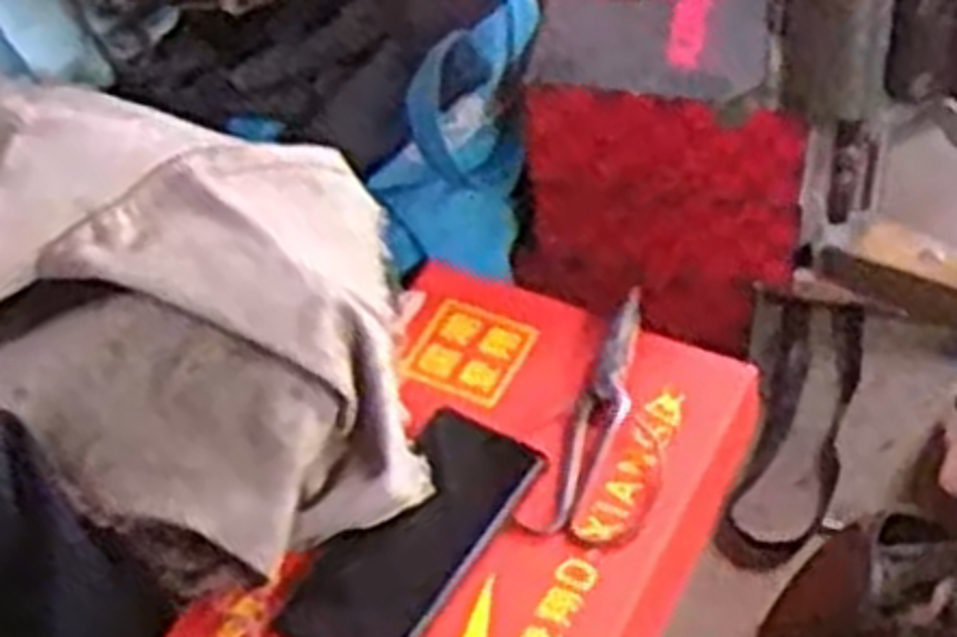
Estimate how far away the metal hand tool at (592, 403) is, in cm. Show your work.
Edges: (639, 292), (524, 531)
Physical span across the line of sight: about 14.5 cm
Span in the image = sqrt((639 - 524)^2 + (531 - 292)^2) = 265 px
Focal length: about 1640 px
Distance from the camera = focal length * physical span / span in the image = 1640 * 14.5 / 265 = 89.7 cm
